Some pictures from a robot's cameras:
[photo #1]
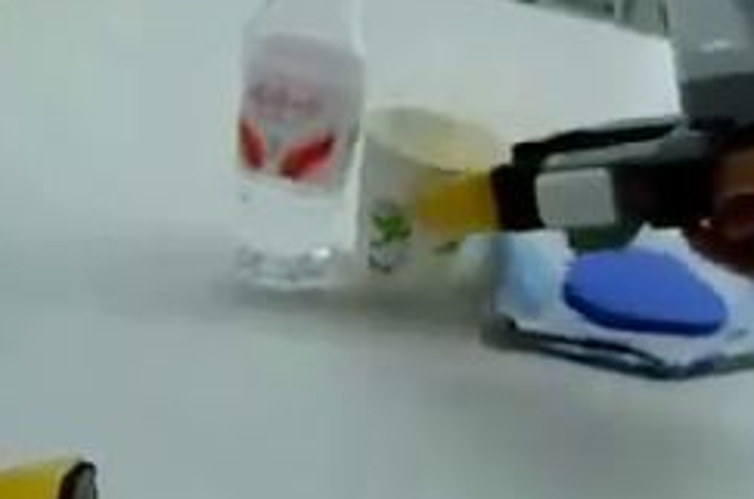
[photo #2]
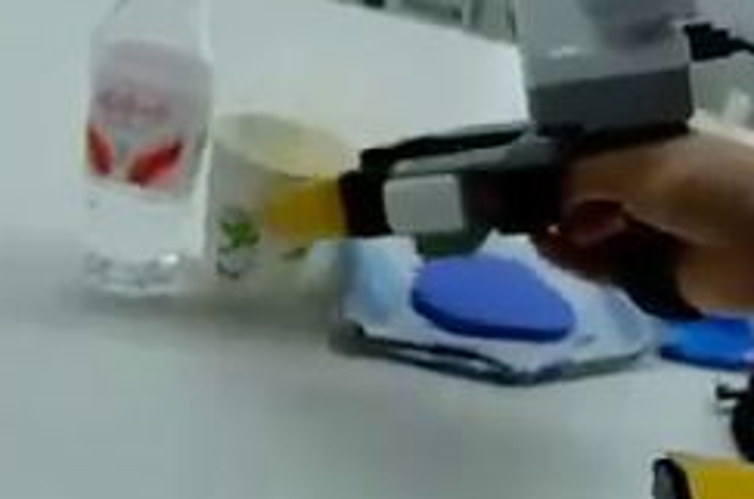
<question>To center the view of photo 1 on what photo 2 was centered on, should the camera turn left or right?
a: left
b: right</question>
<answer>b</answer>
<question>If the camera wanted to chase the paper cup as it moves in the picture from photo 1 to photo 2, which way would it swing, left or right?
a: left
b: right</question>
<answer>a</answer>
